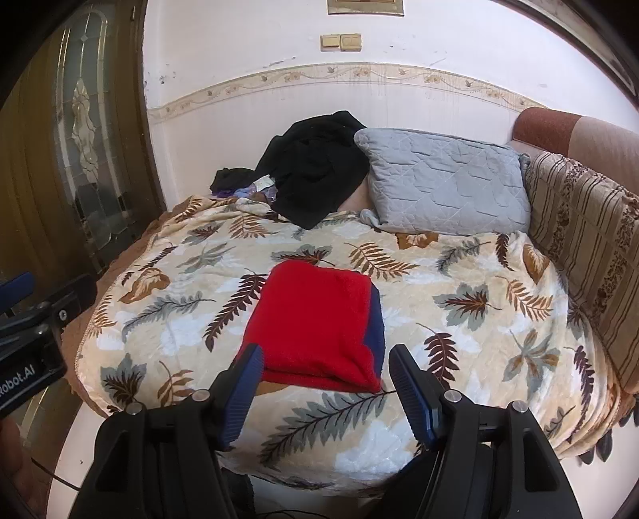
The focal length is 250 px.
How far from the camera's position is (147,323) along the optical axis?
1.306 feet

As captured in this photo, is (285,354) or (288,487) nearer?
(285,354)

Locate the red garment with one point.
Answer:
[315,323]

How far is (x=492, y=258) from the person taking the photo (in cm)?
54.8

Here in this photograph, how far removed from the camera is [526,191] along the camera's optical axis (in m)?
0.582

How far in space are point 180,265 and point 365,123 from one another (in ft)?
2.912

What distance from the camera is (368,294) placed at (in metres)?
0.403

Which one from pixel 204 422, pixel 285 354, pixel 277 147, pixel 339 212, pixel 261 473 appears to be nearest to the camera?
pixel 204 422

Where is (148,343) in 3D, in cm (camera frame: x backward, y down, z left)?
(-36.2, 11.4, 32.7)

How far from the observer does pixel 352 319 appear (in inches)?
14.07

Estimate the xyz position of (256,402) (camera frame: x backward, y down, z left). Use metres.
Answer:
(-0.297, 0.164, 0.092)

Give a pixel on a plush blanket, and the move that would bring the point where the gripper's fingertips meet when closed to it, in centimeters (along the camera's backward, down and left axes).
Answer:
(459, 288), offset (-34.9, -2.3, -29.2)

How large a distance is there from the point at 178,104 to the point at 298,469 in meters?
1.523

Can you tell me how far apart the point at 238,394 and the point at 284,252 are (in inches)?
21.12

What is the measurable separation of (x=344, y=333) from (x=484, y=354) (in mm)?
245

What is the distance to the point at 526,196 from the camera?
1.906ft

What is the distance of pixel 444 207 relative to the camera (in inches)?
23.82

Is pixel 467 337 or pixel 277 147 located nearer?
pixel 467 337

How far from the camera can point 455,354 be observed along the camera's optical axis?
0.344 meters

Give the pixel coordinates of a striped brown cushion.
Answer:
(590, 239)
